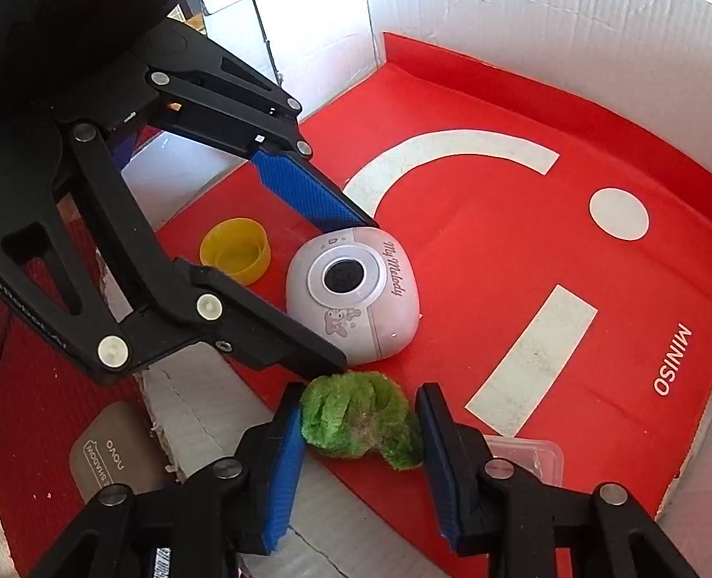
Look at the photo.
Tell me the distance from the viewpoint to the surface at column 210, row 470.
7.3 centimetres

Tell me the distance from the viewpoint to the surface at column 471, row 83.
20.0 centimetres

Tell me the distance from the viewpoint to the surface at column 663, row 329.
12.1 centimetres

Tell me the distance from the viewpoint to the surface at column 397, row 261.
13.1 centimetres

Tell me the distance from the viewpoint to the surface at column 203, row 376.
12.6 centimetres

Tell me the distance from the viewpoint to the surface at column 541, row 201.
16.4 centimetres

